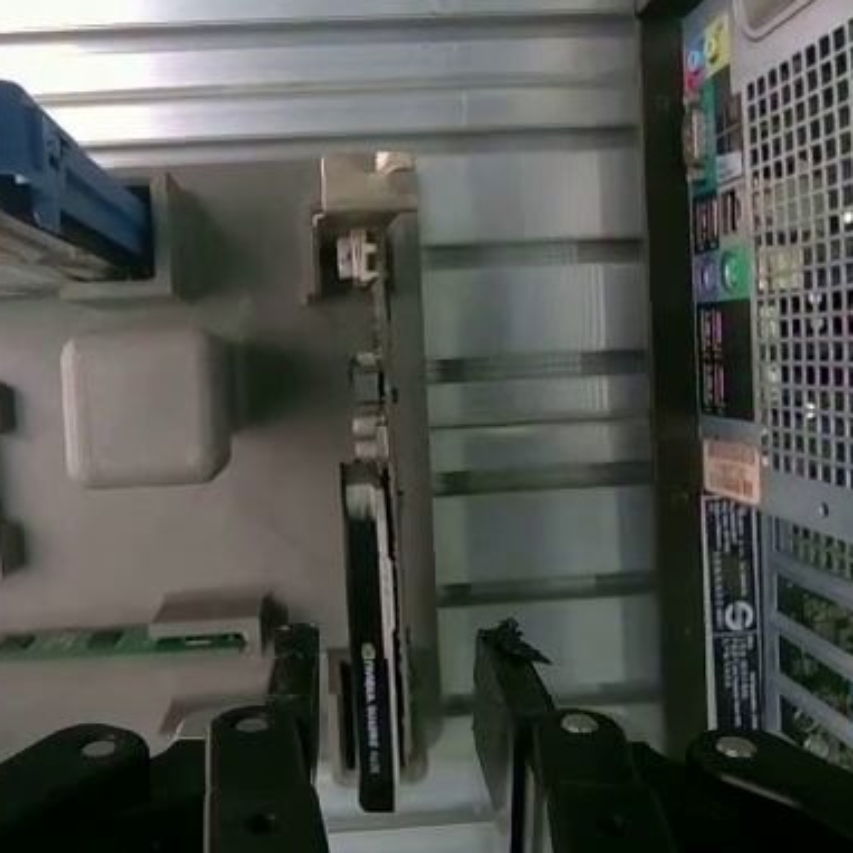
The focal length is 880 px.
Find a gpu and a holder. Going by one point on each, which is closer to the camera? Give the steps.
Gpu: pixel (376, 628), depth ~ 22.7 cm
Holder: pixel (144, 409), depth ~ 15.9 cm
Compare the depths: 15.9 < 22.7
Answer: holder
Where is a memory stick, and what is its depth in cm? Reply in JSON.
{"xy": [32, 646], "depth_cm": 28.3}
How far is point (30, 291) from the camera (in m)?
0.278
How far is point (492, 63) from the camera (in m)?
0.306
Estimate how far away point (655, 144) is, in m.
0.290
